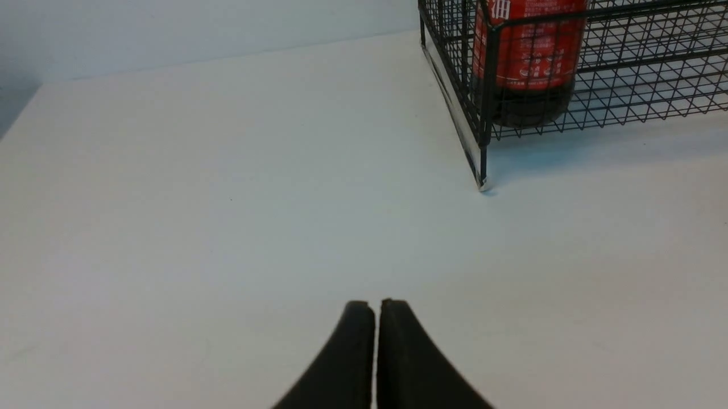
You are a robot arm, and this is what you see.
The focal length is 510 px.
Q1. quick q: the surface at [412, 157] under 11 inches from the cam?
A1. nope

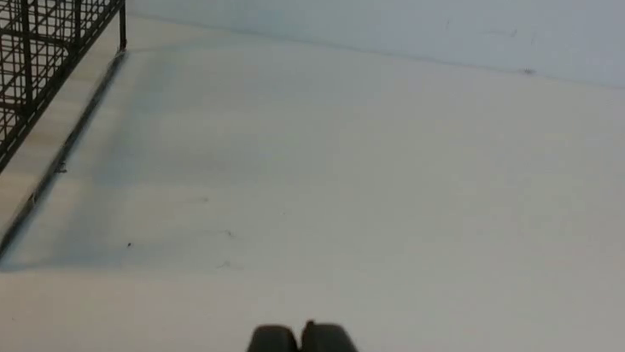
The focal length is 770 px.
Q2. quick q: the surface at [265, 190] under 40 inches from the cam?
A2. yep

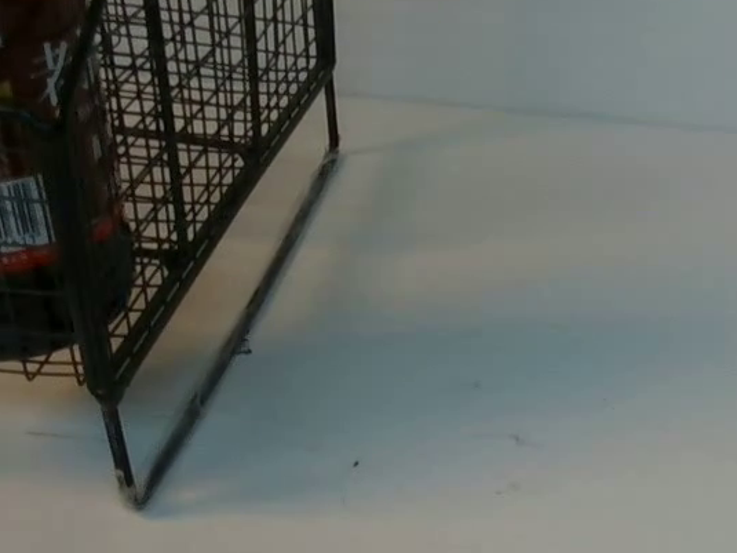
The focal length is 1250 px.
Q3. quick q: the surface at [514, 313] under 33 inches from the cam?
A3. yep

